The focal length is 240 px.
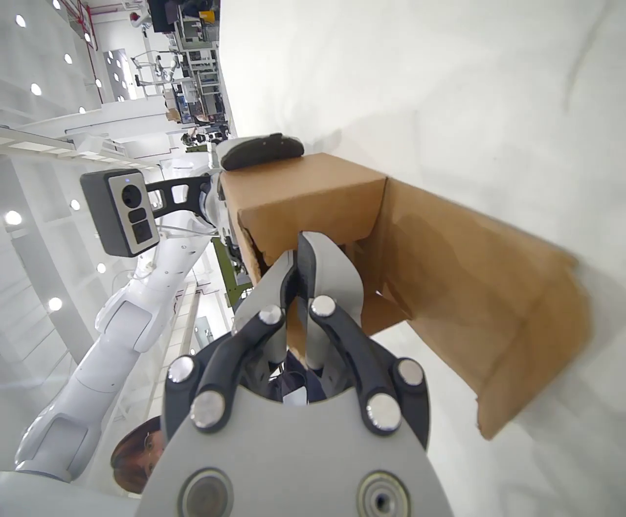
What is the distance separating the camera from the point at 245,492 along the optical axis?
1.68 inches

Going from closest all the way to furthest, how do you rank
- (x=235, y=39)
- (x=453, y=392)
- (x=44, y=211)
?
(x=453, y=392) → (x=235, y=39) → (x=44, y=211)

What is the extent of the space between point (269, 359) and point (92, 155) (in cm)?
741.2

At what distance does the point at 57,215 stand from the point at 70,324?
2.22m

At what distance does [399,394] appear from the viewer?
6.3cm

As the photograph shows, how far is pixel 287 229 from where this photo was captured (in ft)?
0.37

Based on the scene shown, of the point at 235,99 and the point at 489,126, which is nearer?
the point at 489,126

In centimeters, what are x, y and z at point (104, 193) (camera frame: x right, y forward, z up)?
(-15.1, 17.2, 4.2)

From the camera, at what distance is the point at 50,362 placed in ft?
11.70

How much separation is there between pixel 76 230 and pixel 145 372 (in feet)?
11.51

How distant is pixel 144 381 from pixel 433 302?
690.7 cm

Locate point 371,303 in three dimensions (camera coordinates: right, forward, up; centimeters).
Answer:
(4.2, 14.0, -3.4)

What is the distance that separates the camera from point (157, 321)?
0.43 meters

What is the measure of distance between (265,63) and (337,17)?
0.533 feet

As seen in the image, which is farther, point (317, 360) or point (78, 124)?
point (78, 124)

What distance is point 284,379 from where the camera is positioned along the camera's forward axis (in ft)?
2.82

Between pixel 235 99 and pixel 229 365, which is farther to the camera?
pixel 235 99

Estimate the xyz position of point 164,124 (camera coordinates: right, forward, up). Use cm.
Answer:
(-314.9, 517.5, 283.6)

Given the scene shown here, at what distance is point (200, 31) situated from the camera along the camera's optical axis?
3.27m

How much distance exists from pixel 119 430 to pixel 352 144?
6445mm

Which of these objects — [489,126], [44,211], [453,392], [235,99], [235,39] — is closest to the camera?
[489,126]

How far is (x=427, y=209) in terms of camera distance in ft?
0.32

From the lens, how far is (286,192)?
11.1 cm
